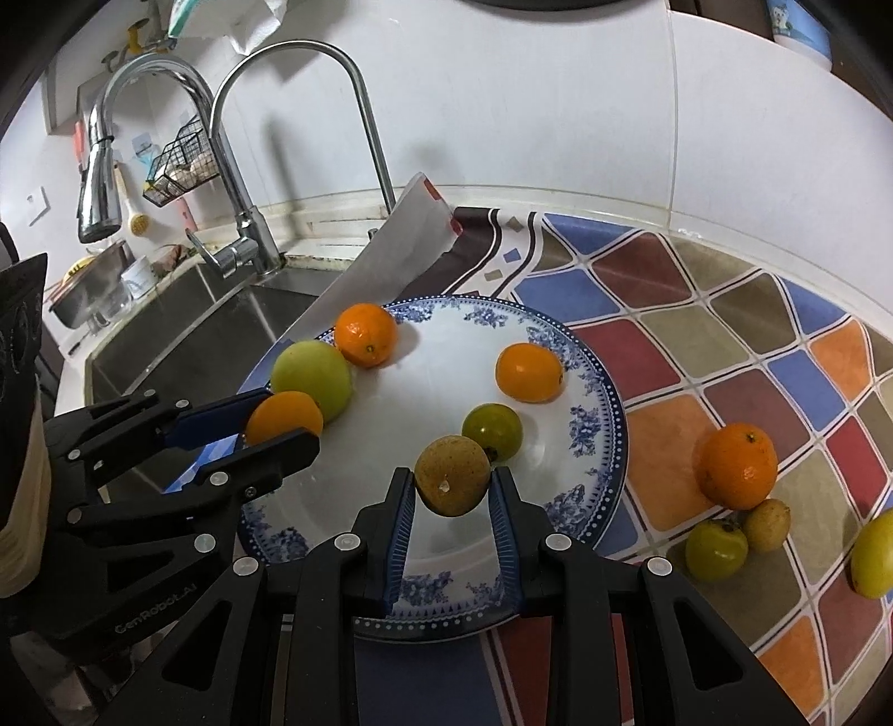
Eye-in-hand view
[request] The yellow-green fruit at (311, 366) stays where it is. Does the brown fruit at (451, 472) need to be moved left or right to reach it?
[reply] left
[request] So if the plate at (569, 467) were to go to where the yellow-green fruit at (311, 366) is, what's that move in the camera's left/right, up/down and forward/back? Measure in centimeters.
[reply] left: 13.0, then up: 4.8, then forward: 2.7
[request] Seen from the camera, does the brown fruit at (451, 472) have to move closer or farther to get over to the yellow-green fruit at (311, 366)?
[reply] farther
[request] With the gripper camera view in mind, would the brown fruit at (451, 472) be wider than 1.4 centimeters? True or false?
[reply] True.
